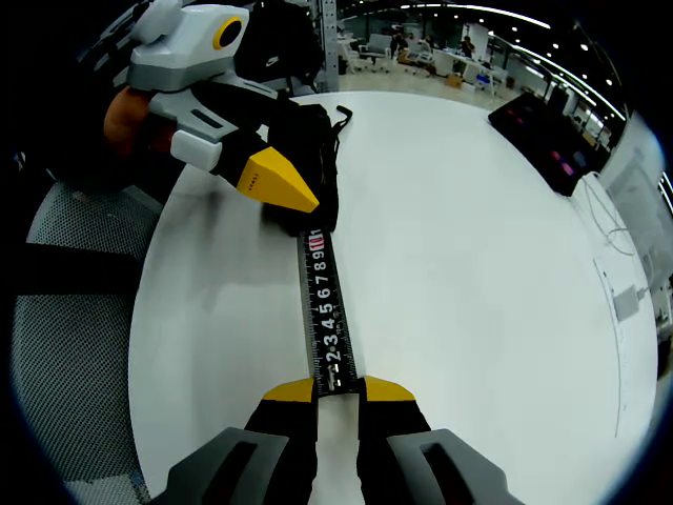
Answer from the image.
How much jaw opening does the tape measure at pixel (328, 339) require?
2.3 centimetres
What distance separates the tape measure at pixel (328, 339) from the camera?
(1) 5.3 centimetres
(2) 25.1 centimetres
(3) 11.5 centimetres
(3) 11.5 centimetres
